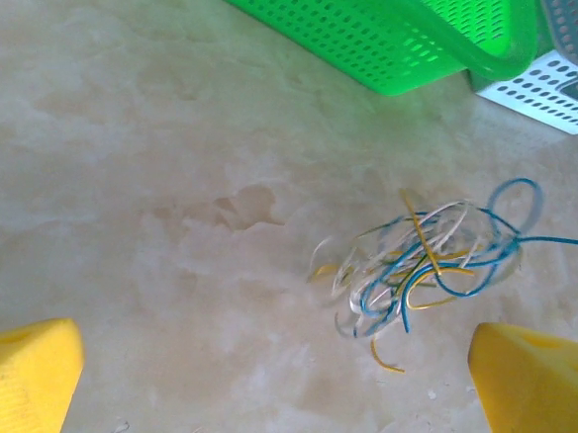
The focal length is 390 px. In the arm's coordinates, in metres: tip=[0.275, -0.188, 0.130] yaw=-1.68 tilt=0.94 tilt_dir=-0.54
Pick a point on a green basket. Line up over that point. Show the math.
Green basket: at (399, 23)
Where the gripper would land: (155, 344)
Gap right in the image ≈ 0.103 m
Gap up in the image ≈ 0.182 m
Image right, in the arm's axes = (cos(yaw), sin(yaw)) = (cos(-1.68), sin(-1.68)) = (-0.109, -0.994)
Image up, in the arm's axes = (-sin(yaw), cos(yaw)) = (0.994, -0.109)
Move = gap right · image right + gap up · image up = 0.103 · (-0.109, -0.994) + 0.182 · (0.994, -0.109) = (0.170, -0.122) m
Goal = tip + move = (0.275, -0.188) + (0.170, -0.122) = (0.445, -0.310) m
Distance to move = √(0.170² + (-0.122)²) = 0.209 m
Lined up to begin with (within 0.02 m)? 0.209 ≥ 0.02, so no
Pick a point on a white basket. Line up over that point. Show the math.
White basket: at (554, 92)
Where the gripper would land: (155, 344)
Gap right in the image ≈ 0.344 m
Gap up in the image ≈ 0.236 m
Image right, in the arm's axes = (cos(yaw), sin(yaw)) = (cos(-1.68), sin(-1.68)) = (-0.109, -0.994)
Image up, in the arm's axes = (-sin(yaw), cos(yaw)) = (0.994, -0.109)
Move = gap right · image right + gap up · image up = 0.344 · (-0.109, -0.994) + 0.236 · (0.994, -0.109) = (0.197, -0.368) m
Goal = tip + move = (0.275, -0.188) + (0.197, -0.368) = (0.472, -0.556) m
Distance to move = √(0.197² + (-0.368)²) = 0.417 m
Lined up to begin with (within 0.02 m)? 0.417 ≥ 0.02, so no
